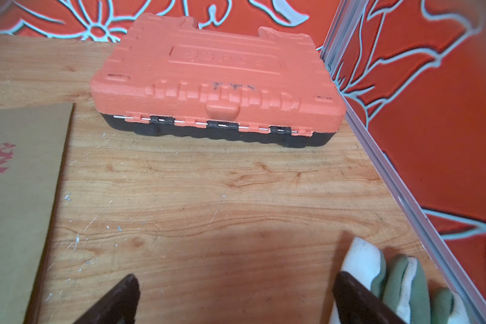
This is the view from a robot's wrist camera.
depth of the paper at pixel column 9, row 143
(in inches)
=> 8.2in
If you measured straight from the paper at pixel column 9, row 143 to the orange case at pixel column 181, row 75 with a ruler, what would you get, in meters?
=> 0.186m
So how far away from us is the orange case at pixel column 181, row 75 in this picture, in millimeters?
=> 218mm
